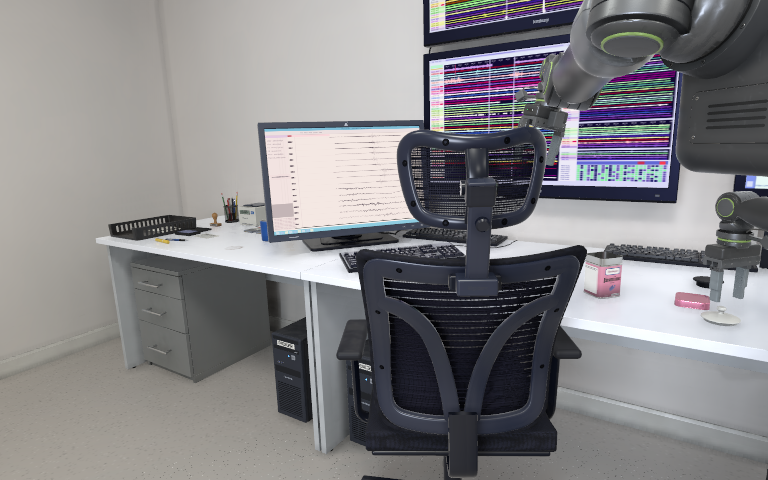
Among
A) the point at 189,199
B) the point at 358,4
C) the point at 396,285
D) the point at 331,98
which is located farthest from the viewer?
the point at 189,199

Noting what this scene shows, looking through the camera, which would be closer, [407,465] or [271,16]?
[407,465]

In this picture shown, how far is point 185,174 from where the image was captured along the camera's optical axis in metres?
3.267

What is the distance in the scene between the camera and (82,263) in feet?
9.279

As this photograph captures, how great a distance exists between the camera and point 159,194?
3.202 meters

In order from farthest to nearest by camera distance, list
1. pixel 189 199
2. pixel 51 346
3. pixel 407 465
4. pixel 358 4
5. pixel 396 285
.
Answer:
1. pixel 189 199
2. pixel 51 346
3. pixel 358 4
4. pixel 407 465
5. pixel 396 285

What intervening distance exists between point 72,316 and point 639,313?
2.998 metres

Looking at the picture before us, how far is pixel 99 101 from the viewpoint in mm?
2829

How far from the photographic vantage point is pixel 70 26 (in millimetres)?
2665

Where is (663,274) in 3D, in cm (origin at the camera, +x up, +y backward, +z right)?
(-11.0, -149.6, 89.0)

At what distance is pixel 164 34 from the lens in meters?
3.104

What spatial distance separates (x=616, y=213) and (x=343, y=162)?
110.0 centimetres

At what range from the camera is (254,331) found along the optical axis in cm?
272.9

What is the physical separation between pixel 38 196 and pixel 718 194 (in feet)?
10.619

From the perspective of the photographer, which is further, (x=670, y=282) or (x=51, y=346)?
(x=51, y=346)

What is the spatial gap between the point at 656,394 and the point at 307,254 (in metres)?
1.511

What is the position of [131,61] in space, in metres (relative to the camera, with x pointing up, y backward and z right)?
(1.128, -2.967, -1.595)

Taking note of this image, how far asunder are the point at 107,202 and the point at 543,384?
2.821 meters

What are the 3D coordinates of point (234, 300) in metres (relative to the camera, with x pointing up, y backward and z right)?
(-0.333, -2.586, -0.823)

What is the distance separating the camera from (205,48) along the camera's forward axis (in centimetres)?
291.7

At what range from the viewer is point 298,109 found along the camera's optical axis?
8.550 ft

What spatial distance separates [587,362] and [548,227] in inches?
23.71

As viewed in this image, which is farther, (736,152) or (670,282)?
(670,282)
